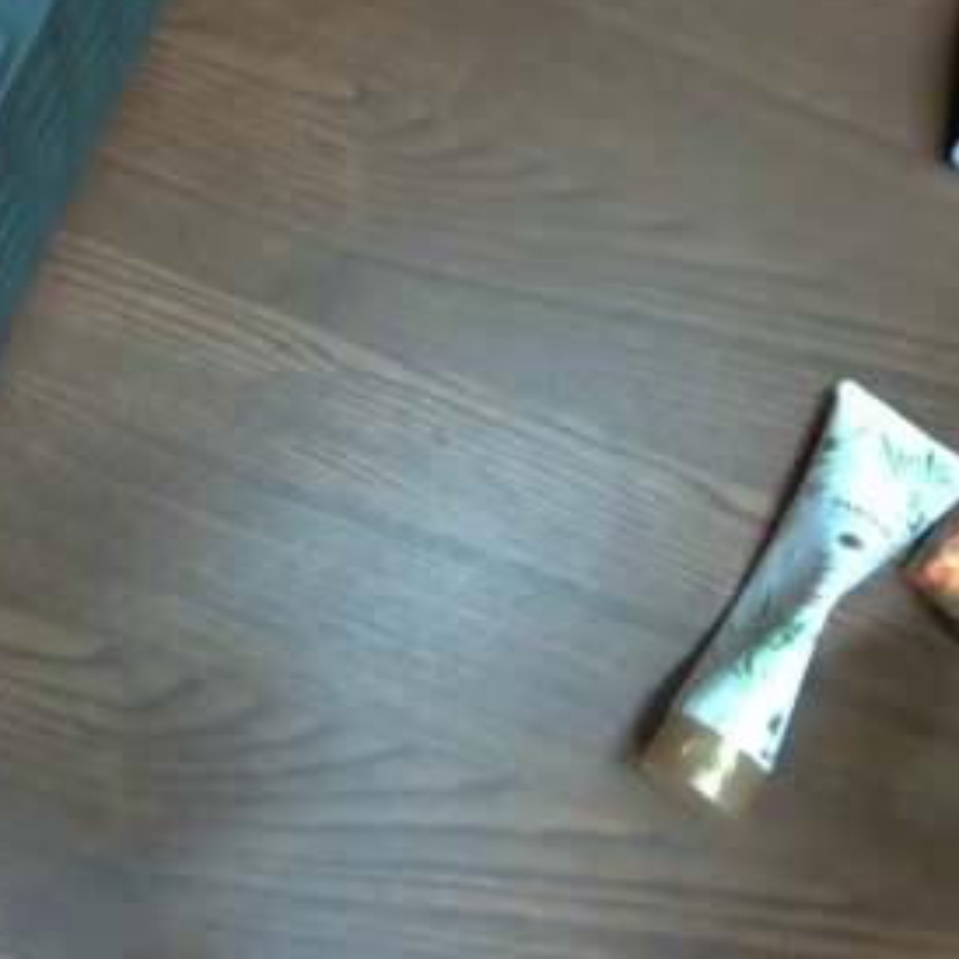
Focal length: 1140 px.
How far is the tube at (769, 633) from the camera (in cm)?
54.1
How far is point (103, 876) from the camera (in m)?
0.460
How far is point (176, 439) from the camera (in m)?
0.505
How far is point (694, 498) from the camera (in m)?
0.548
